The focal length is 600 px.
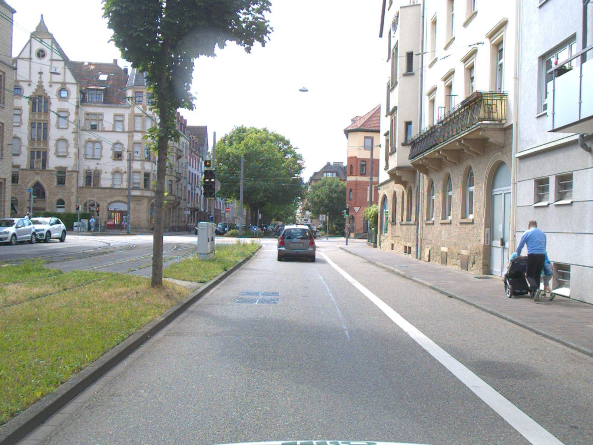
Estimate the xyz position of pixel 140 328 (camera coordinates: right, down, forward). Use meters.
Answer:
(-2.14, 1.39, 8.22)

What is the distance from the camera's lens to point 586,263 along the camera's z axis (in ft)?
43.4

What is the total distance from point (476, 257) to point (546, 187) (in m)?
5.57

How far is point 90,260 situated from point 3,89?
923 inches

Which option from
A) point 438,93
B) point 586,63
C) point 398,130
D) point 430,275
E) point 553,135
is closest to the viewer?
point 586,63

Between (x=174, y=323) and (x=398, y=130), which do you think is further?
(x=398, y=130)

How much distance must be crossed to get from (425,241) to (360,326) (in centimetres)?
2034

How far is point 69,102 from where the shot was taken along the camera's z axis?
7679cm

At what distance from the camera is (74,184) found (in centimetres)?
7683

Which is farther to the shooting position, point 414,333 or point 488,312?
point 488,312

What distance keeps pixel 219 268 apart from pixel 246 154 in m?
58.8

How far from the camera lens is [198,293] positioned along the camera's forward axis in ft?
41.7

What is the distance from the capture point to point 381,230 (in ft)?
145

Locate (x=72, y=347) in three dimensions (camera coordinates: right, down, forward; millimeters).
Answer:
(-2561, 1356, 6840)

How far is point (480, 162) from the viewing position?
20.9 metres

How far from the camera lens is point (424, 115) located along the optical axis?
2977 cm

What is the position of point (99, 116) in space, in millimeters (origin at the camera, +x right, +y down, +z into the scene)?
(-25771, -13173, 78347)

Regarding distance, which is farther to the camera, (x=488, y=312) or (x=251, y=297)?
(x=251, y=297)

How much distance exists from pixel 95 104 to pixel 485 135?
6876 cm

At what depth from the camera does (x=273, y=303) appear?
1215 cm

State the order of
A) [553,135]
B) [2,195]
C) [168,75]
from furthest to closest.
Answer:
1. [2,195]
2. [553,135]
3. [168,75]

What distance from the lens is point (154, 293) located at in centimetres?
1154

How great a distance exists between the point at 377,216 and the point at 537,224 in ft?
111
